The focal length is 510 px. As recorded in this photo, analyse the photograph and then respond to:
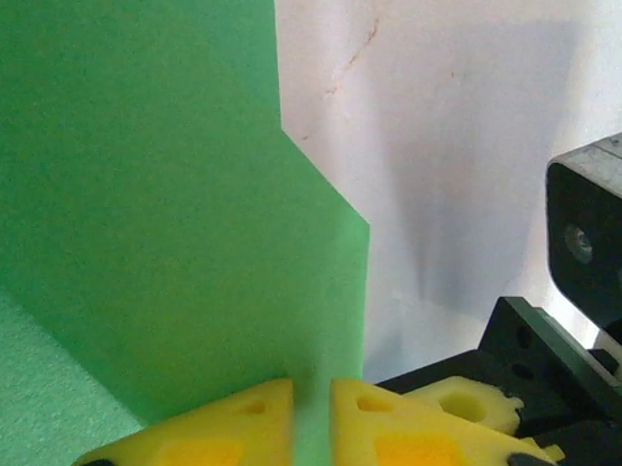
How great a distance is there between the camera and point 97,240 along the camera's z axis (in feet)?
0.230

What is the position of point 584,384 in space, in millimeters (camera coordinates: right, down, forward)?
(72, 40, 136)

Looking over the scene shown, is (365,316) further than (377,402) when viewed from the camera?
Yes

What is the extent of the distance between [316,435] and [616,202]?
8.1cm

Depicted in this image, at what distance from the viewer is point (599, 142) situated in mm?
122

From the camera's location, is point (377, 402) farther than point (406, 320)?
No

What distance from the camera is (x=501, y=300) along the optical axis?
167 mm

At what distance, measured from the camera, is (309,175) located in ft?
0.311

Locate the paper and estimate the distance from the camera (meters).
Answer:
[80, 163], 0.064 meters

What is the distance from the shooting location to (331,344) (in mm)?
111

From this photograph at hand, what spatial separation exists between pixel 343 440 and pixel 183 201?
41 millimetres

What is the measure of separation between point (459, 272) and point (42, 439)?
0.155 metres

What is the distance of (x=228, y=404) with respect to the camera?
8.1 centimetres

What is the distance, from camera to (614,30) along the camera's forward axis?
28.0 cm

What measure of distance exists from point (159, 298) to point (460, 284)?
0.476 feet

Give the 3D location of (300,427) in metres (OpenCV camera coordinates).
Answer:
(-0.002, 0.039, 0.104)

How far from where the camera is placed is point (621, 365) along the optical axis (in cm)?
14.2

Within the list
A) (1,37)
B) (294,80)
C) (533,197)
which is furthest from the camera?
(533,197)
